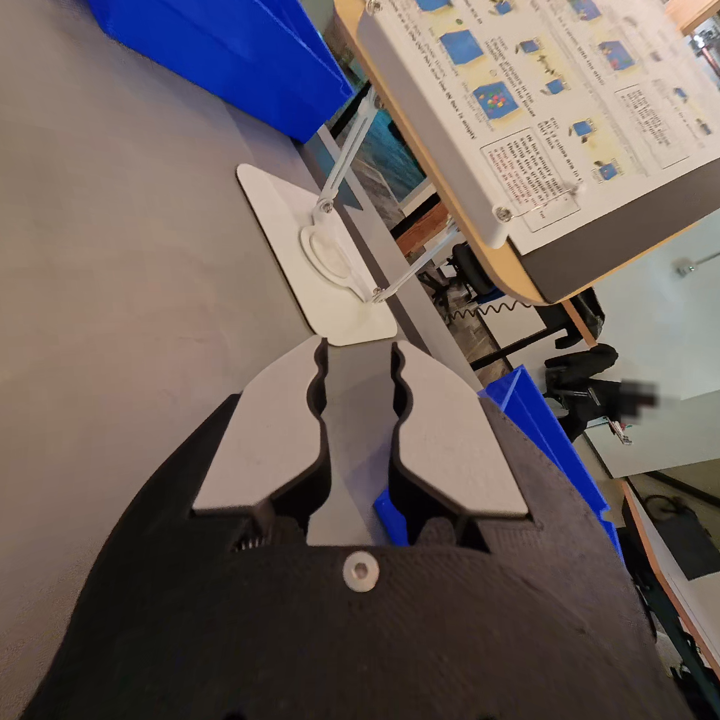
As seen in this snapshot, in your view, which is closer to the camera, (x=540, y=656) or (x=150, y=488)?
(x=540, y=656)

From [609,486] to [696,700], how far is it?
369.2cm

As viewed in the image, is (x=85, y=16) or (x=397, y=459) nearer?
(x=397, y=459)

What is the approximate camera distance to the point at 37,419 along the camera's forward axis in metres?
0.128

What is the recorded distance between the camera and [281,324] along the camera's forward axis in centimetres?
26.1

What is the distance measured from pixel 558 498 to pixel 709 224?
4878 millimetres

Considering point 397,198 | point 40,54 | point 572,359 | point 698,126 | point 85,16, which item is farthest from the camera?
point 397,198

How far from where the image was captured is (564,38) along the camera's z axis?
0.899 ft

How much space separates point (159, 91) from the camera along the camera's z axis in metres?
0.285

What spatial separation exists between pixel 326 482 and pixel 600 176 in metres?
0.334

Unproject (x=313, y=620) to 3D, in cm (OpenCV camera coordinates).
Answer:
(-0.7, 3.9, 4.5)

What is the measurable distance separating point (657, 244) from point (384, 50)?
0.273 meters

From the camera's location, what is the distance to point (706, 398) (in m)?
3.762

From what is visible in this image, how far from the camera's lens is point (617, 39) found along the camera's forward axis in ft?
0.937

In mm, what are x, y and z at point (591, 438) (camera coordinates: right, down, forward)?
(3603, 1221, 4693)

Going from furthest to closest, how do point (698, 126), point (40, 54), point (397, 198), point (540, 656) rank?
point (397, 198) > point (698, 126) > point (40, 54) > point (540, 656)

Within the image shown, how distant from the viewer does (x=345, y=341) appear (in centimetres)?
31.0

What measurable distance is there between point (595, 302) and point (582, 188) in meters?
1.503

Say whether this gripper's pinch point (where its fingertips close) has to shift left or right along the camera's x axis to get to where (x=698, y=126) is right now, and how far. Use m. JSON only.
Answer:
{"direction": "right", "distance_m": 0.322}

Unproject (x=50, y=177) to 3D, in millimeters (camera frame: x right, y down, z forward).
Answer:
(-181, -107, 177)

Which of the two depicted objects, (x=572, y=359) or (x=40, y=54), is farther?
(x=572, y=359)

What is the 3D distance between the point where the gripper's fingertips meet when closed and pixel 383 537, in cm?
16.9

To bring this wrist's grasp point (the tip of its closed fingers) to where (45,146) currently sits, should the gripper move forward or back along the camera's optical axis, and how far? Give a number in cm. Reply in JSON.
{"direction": "forward", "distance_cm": 3.9}

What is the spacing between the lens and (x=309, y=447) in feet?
0.253

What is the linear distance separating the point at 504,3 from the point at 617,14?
0.416 feet

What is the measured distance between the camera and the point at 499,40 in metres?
0.265

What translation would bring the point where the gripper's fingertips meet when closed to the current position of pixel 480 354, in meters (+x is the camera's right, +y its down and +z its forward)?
(1.488, -0.064, 3.575)
